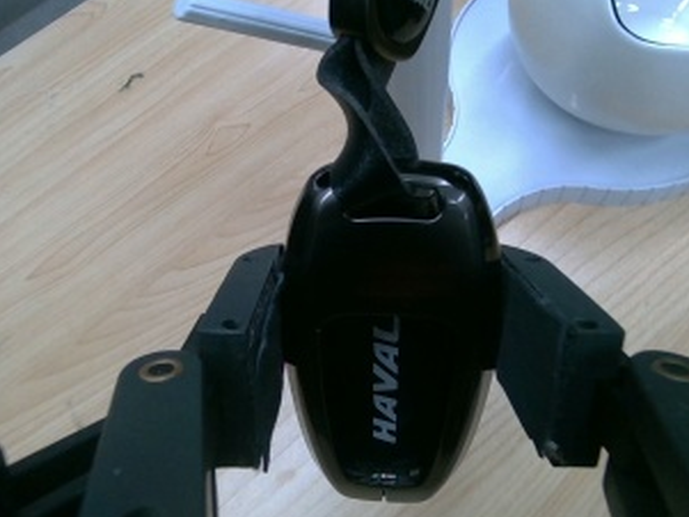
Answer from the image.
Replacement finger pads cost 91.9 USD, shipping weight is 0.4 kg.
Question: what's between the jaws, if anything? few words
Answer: A black HAVAL key fob

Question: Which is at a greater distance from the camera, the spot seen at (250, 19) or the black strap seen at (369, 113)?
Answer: The spot seen at (250, 19)

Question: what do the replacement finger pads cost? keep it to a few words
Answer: 91.9 USD

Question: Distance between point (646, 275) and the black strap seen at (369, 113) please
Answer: About 20.9 cm

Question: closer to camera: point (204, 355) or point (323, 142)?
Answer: Point (204, 355)

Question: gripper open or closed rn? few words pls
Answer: Closed on an object

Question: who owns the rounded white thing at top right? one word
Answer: Unknown

